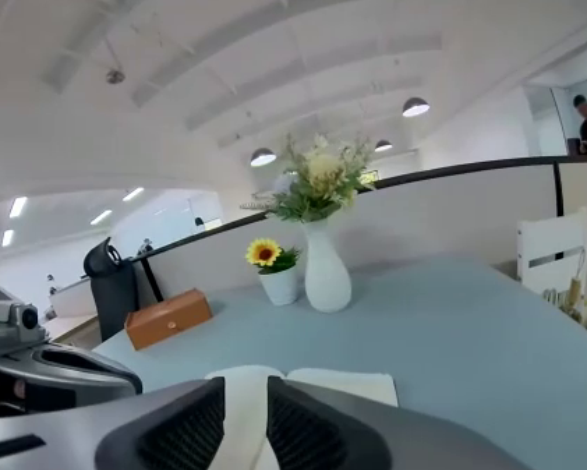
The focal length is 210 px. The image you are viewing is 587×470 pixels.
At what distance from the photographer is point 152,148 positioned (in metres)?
3.098

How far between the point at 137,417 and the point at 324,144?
0.446 meters

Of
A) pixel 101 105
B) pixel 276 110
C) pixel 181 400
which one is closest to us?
pixel 181 400

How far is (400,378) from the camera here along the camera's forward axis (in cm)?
22.6

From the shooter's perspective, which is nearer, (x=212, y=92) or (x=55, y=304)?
(x=55, y=304)

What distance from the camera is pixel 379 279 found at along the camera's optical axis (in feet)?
1.840

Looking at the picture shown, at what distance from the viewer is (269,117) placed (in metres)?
4.637

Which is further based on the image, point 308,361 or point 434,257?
point 434,257

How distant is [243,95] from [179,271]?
13.510ft

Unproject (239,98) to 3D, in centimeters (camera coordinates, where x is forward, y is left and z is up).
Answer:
(377.7, 93.6, 270.0)

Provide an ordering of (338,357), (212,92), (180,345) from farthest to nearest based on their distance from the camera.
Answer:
(212,92) > (180,345) > (338,357)

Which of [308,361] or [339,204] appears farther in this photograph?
[339,204]

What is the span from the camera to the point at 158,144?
3231 mm

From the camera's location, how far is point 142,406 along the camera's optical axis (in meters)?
0.047

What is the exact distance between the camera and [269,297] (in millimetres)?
553

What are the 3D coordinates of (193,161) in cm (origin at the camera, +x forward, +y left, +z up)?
(412.0, 205.2, 164.6)

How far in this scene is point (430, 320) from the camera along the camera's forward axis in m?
0.332

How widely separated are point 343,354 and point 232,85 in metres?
4.427

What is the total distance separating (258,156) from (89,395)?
427.8cm

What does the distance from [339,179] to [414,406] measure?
351 mm

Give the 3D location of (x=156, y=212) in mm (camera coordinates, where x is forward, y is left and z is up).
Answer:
(4649, 3392, 684)

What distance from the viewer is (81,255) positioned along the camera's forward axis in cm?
323.9

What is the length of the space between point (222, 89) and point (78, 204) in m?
3.799
